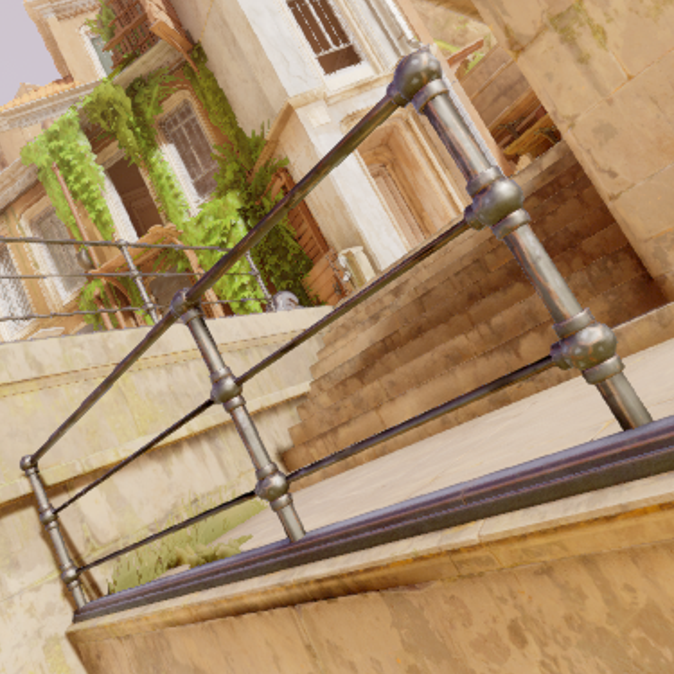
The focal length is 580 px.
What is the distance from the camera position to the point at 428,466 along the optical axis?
281cm

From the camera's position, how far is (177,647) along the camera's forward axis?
2585mm

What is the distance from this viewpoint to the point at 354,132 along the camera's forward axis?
1.43m

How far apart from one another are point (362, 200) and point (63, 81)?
53.2 ft

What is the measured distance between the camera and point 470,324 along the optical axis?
15.4 feet

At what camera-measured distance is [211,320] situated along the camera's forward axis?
5996 mm

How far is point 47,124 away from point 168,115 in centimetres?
646

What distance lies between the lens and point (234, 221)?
46.2 ft

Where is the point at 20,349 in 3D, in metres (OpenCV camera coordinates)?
(-2.29, 0.08, 4.11)

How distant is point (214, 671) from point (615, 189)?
3001mm

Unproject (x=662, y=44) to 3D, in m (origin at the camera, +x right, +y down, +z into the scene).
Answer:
(1.59, -1.44, 2.79)

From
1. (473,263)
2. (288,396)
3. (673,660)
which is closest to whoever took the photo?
(673,660)

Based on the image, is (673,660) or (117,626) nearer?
(673,660)

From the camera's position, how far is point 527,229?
4.13ft

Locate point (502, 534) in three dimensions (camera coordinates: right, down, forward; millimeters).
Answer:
(361, 430, 1296)

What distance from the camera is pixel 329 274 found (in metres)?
12.6

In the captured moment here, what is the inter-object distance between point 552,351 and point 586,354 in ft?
0.27

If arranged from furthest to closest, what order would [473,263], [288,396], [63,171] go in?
[63,171] → [288,396] → [473,263]

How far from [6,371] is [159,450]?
49.9 inches

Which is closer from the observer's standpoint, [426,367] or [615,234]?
[615,234]

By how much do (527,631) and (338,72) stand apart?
12.9m

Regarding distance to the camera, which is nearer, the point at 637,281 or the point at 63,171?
the point at 637,281

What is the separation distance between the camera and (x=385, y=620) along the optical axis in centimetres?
167
